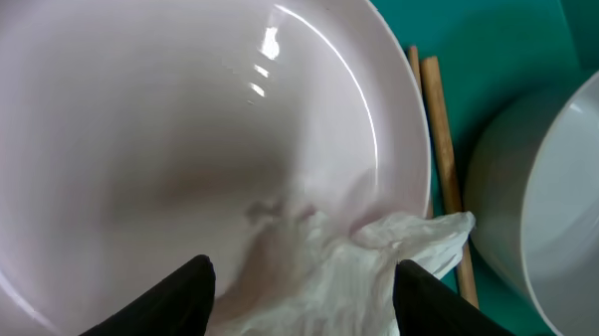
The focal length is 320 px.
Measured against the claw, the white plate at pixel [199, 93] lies left.
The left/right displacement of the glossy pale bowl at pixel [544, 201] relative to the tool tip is 12.4 cm right.
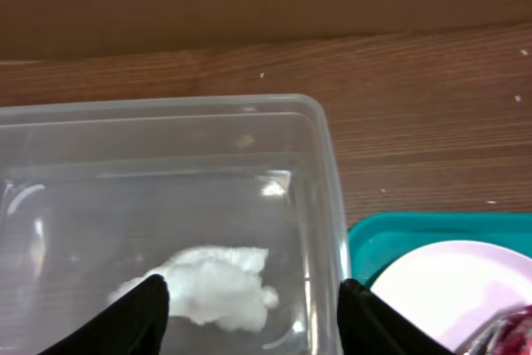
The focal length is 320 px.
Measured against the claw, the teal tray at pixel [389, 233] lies right.
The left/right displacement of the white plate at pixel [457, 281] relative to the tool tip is 16.5 cm right.
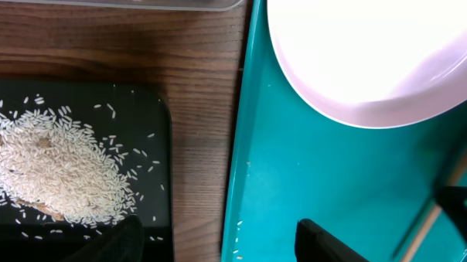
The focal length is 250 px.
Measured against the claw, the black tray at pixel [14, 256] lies left.
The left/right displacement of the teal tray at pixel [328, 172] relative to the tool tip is 10.2 cm right.
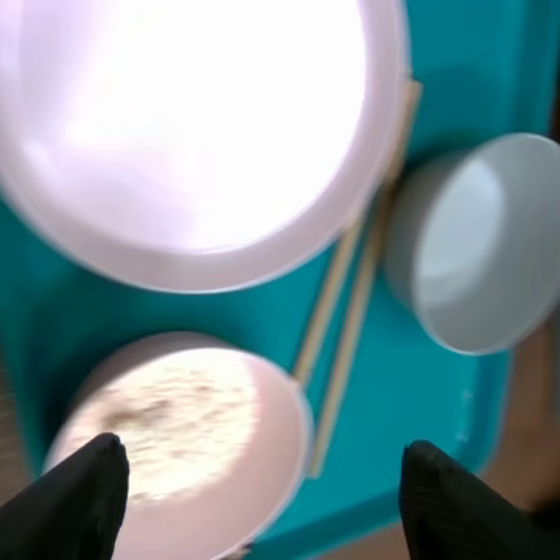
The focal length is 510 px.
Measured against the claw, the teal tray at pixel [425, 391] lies right.
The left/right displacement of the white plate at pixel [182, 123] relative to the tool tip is 3.6 cm left.
